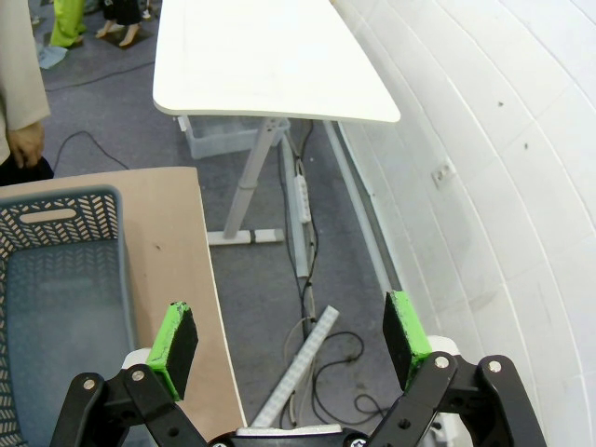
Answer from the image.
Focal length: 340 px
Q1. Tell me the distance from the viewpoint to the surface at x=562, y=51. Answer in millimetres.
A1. Looking through the camera, the surface at x=562, y=51 is about 692 millimetres away.

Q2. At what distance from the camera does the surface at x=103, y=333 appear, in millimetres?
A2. In this image, the depth of the surface at x=103, y=333 is roughly 378 millimetres.

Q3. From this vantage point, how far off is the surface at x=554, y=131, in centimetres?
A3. From where the picture was taken, the surface at x=554, y=131 is about 79.5 centimetres away.

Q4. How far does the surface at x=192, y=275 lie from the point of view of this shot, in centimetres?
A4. The depth of the surface at x=192, y=275 is 45.9 centimetres.

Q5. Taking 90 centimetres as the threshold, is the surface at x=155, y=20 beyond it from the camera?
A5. yes

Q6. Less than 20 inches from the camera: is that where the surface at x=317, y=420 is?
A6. no

